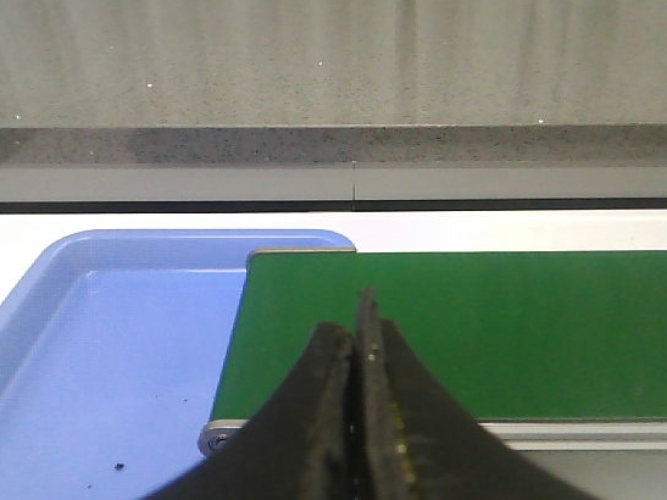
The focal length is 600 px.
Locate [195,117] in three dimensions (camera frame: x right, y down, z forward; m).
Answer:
(-0.133, -0.128, 0.581)

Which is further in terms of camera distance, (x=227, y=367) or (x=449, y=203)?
(x=449, y=203)

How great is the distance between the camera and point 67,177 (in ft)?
1.976

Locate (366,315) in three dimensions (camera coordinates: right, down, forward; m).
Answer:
(0.007, 0.013, 0.122)

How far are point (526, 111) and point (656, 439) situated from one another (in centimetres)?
35.4

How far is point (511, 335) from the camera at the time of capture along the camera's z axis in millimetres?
361

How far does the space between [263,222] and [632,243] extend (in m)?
0.349

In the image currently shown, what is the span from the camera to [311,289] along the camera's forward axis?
0.404 meters

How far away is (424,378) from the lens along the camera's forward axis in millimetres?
92

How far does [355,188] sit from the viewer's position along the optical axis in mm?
603

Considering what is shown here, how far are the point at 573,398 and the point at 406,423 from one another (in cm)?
27.5

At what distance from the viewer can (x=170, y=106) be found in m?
0.605

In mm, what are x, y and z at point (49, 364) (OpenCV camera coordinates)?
(-203, 81, 444)

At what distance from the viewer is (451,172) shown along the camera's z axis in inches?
23.16

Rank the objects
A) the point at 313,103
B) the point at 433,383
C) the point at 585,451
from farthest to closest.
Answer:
the point at 313,103, the point at 585,451, the point at 433,383

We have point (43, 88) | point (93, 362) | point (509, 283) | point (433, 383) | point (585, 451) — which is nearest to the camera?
point (433, 383)

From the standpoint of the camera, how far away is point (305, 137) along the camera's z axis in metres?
0.567

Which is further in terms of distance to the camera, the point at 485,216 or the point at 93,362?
the point at 485,216

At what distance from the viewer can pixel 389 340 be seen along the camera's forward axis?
10.5cm

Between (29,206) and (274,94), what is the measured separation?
0.275m

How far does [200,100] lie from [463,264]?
347 millimetres

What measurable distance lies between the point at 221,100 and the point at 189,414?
341 millimetres

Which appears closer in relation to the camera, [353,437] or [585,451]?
[353,437]
